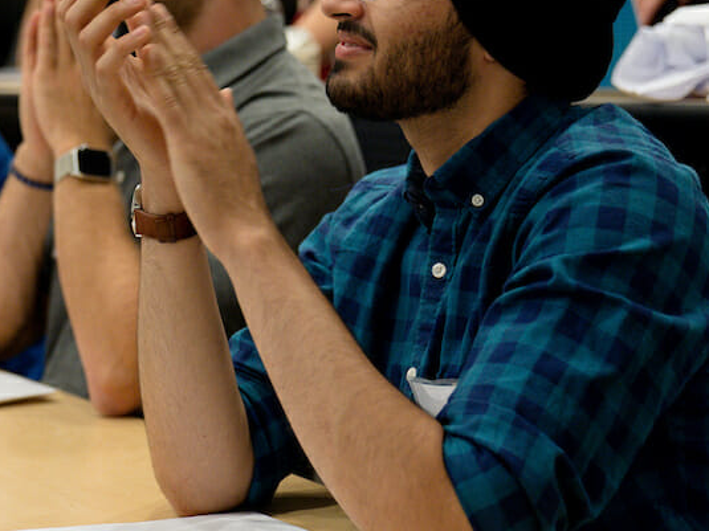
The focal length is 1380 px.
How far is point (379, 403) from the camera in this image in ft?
3.35

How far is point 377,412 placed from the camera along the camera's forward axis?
3.33 ft

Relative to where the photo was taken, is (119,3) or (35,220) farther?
(35,220)

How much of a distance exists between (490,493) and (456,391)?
0.29 ft

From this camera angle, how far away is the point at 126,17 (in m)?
1.24

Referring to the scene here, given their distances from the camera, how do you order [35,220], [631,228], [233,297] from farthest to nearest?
[35,220] > [233,297] > [631,228]

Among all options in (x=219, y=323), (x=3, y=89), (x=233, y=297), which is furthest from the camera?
(x=3, y=89)

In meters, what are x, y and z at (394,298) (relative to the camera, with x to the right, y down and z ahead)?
(0.04, 0.03, 1.27)

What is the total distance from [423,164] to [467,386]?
264 mm

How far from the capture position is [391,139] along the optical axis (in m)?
2.12

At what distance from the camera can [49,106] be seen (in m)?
1.75

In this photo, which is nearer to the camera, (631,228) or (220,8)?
(631,228)

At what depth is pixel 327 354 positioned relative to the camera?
105 centimetres

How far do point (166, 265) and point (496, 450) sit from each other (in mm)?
392

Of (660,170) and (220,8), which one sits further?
(220,8)

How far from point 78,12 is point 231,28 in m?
0.58

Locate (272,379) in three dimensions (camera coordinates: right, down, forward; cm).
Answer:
(-6, 9, 107)

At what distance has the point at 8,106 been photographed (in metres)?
2.66

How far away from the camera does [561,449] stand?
3.24 ft

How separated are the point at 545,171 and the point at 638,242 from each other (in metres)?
0.11

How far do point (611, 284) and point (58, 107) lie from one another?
0.94 metres

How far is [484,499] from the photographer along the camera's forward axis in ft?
3.18

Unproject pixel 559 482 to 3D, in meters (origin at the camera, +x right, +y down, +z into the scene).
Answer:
(0.14, 0.15, 1.00)
